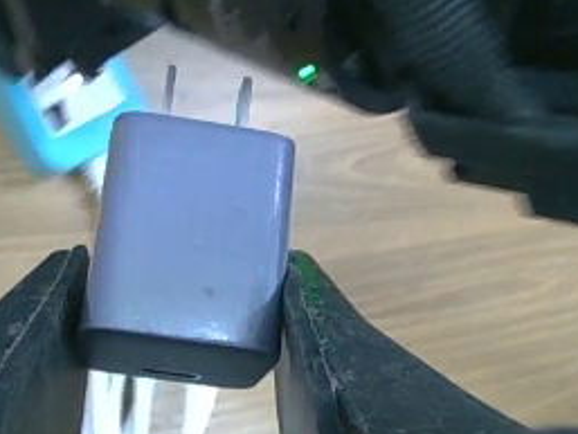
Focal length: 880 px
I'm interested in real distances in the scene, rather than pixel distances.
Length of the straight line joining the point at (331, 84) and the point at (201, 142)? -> ~0.053 m
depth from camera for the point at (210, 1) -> ~0.185 m
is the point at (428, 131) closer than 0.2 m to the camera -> yep
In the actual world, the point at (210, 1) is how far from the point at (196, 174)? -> ~0.064 m
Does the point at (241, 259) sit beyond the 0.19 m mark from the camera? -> nope
